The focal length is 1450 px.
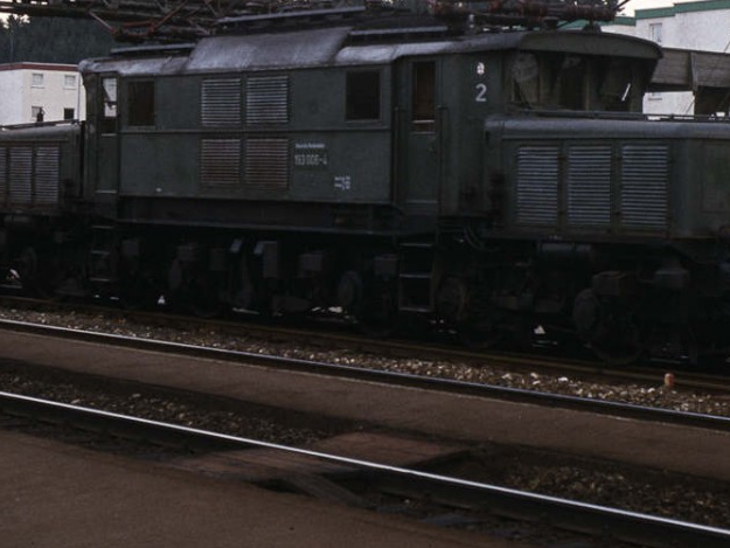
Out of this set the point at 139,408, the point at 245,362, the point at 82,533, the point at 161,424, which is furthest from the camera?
the point at 245,362

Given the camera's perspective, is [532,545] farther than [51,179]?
No

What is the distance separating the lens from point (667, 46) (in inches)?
2244

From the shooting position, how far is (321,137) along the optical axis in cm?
1888

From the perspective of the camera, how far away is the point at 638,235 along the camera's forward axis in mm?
15277

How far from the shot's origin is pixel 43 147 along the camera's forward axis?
78.3 feet

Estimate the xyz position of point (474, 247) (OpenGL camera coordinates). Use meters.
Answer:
(1.31, 0.32, -17.17)

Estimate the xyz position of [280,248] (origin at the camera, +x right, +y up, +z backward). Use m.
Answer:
(-1.15, 0.35, -19.89)

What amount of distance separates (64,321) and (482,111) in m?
7.47

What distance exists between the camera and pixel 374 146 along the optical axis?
18.1 m

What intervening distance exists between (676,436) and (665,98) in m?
43.2

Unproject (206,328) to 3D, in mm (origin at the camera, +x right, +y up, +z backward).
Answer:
(-2167, -746, -19895)

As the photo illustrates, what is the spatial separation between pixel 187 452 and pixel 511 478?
2607 mm

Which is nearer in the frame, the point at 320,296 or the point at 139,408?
the point at 139,408

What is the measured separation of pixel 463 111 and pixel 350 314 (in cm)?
386

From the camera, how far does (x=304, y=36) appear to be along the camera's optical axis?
63.7 feet

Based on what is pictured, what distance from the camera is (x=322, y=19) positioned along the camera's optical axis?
19.7 meters

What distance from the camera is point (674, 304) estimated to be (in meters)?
15.4

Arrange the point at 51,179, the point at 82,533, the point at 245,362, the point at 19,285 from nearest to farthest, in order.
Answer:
the point at 82,533 → the point at 245,362 → the point at 51,179 → the point at 19,285

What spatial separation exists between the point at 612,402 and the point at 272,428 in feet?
10.3

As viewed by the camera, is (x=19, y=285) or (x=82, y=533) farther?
(x=19, y=285)

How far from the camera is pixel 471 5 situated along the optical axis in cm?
1848

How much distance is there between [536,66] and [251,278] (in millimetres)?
5619
